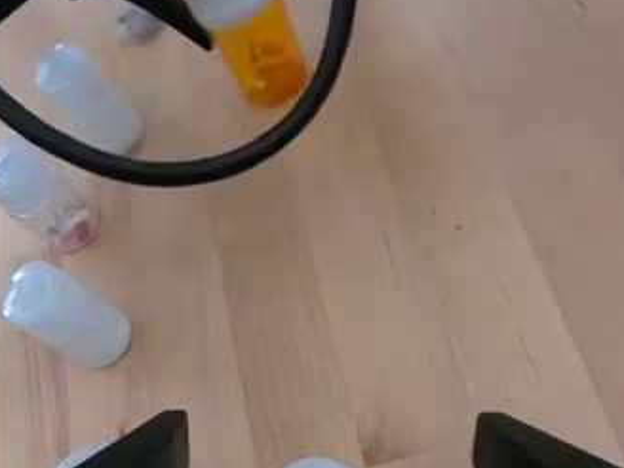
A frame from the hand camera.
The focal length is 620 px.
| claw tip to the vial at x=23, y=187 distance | 26.0 centimetres |
